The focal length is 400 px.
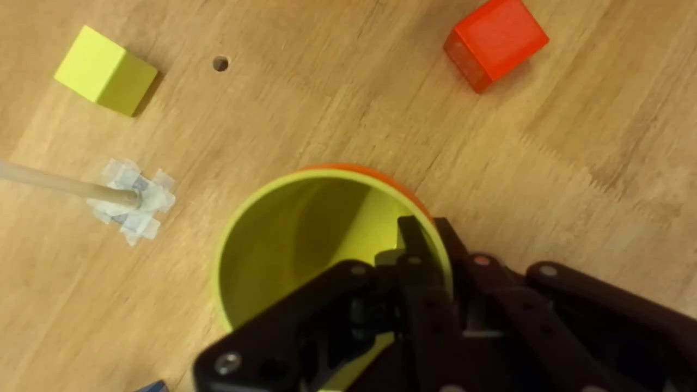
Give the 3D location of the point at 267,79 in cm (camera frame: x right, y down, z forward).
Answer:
(-5.0, -7.2, 24.2)

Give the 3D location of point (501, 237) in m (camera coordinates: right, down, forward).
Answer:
(0.090, 0.023, 0.238)

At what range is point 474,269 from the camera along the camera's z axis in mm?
123

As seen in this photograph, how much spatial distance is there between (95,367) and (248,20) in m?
0.234

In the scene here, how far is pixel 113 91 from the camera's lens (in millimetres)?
223

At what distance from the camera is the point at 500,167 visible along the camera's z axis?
23.8cm

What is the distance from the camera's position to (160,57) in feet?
0.803

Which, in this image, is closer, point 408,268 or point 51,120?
point 408,268

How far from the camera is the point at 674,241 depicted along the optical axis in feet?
0.769

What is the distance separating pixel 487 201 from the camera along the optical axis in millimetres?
238

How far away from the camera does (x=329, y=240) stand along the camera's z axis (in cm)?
21.4

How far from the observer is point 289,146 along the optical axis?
242mm

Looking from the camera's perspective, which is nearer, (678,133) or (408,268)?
(408,268)

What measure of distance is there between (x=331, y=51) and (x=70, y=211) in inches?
7.44

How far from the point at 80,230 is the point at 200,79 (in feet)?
0.391

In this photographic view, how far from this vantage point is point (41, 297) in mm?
249

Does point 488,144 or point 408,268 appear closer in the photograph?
point 408,268

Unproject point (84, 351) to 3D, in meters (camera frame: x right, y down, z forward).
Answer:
(-0.165, 0.095, 0.248)

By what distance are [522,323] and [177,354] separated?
0.223m

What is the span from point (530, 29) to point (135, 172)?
239 millimetres

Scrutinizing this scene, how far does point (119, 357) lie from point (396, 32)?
0.261 m
